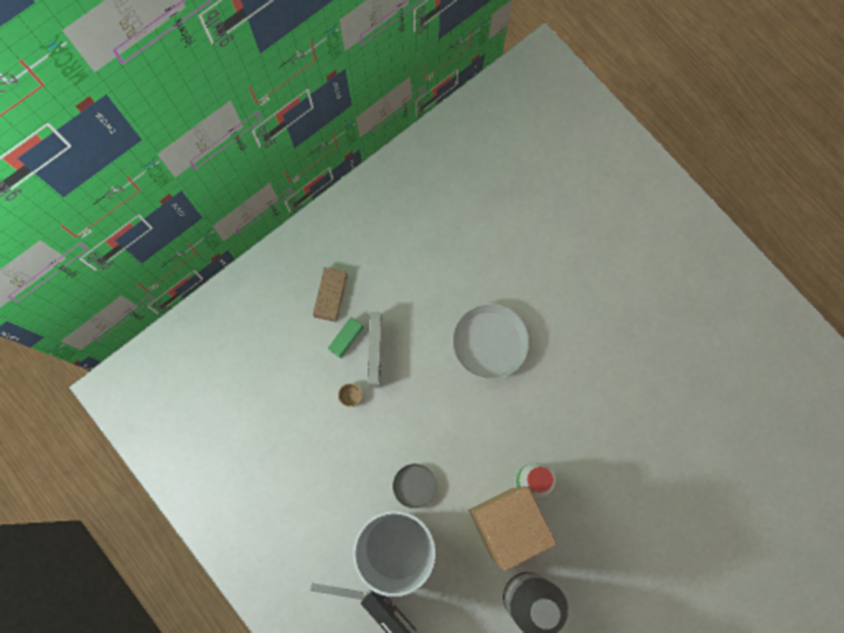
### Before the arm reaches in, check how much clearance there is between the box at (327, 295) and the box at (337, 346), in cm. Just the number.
1.5

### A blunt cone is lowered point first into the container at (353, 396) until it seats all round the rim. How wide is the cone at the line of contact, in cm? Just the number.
2.8

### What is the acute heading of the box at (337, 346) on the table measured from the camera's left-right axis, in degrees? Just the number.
54

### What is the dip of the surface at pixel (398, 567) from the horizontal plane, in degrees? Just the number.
1

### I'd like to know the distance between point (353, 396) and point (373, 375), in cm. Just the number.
5.7

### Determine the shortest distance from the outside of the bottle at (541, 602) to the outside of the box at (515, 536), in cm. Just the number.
2.9

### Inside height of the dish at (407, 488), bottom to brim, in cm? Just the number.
1.2

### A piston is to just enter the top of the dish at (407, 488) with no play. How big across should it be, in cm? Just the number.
5.4

